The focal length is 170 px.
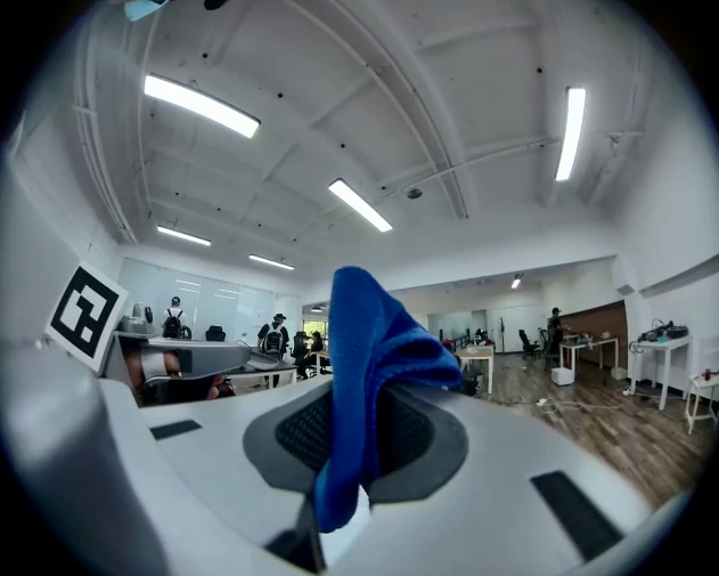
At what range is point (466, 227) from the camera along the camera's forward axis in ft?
9.962

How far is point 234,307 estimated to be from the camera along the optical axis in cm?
435.8

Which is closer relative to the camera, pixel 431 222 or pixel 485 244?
pixel 485 244

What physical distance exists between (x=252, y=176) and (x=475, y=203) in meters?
4.268

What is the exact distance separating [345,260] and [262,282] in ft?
9.091

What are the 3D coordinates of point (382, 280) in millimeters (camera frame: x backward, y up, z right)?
(-4091, 192, 547)

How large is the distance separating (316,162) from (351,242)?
8.530ft

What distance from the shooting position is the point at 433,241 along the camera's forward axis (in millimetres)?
3445

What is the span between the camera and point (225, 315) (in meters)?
4.128

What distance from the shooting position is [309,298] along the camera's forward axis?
5835 millimetres

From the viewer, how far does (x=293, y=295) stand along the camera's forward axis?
5821 millimetres

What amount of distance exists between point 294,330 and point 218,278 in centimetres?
290.2

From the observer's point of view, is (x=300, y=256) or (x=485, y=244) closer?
(x=485, y=244)

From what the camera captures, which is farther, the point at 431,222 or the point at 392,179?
the point at 431,222

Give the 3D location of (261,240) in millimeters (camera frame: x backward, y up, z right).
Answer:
(-4394, 1353, -2759)

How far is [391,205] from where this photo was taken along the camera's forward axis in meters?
3.268

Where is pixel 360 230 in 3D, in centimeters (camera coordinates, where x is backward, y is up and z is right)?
(-431.9, 147.4, 2.8)

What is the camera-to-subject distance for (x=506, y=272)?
7.996ft

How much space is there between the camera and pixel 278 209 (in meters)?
3.585

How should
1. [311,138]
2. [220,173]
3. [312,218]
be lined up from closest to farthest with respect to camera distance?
[311,138] → [220,173] → [312,218]

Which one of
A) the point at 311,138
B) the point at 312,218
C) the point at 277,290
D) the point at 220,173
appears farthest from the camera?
the point at 277,290

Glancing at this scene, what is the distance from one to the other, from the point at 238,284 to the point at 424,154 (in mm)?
5511

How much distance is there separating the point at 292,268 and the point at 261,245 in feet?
4.622
